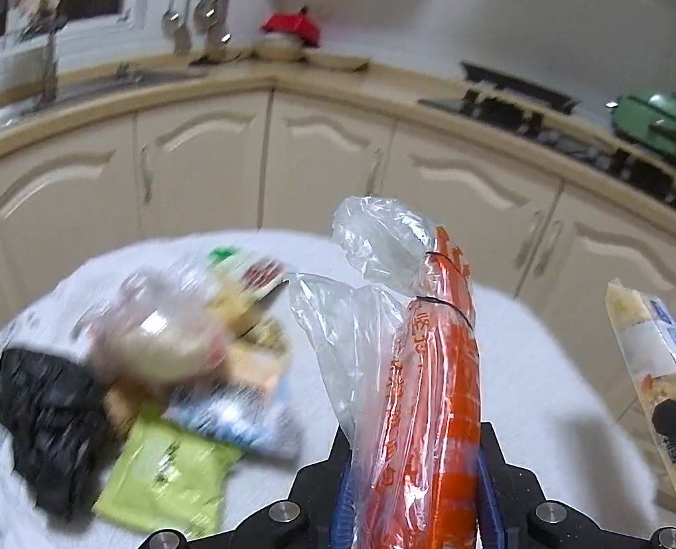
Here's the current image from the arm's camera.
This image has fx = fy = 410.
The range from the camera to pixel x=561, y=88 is 1190 mm.
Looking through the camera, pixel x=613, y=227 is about 782 mm away.
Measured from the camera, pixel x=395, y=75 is 1484 mm away.
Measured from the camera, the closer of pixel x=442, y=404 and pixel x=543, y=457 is pixel x=442, y=404.
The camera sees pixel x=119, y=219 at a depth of 929 mm.
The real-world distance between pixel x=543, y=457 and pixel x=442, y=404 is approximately 238 mm.
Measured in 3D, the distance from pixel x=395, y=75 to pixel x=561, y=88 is 605 mm.
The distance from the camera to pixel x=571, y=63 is 1135 mm.
